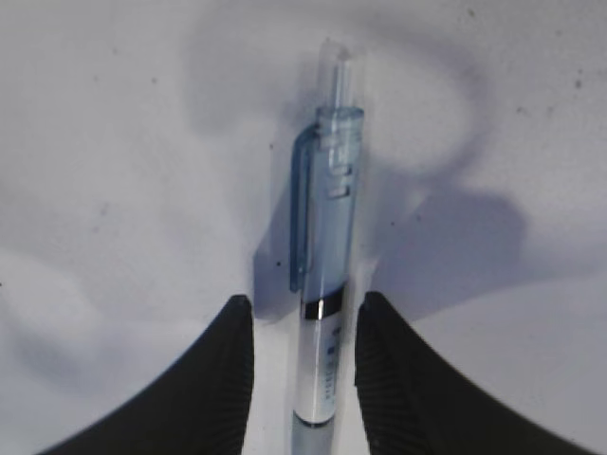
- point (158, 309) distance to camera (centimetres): 13
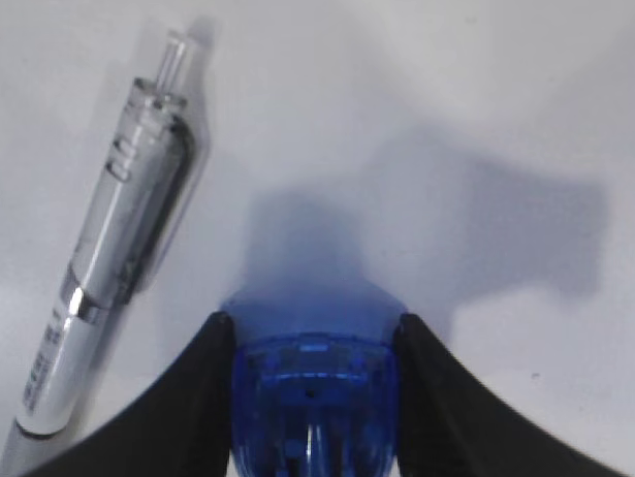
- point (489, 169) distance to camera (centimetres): 11
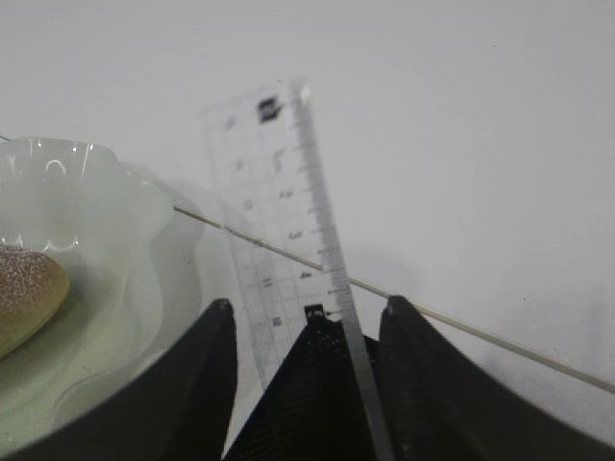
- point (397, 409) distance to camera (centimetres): 10
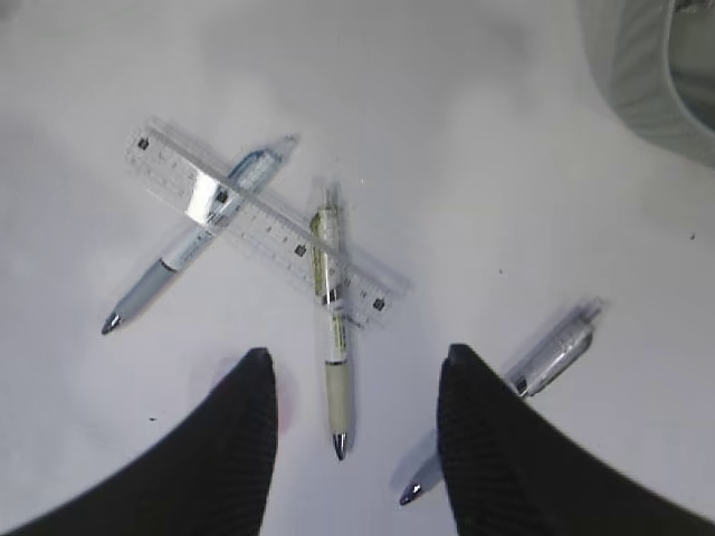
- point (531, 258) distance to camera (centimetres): 29
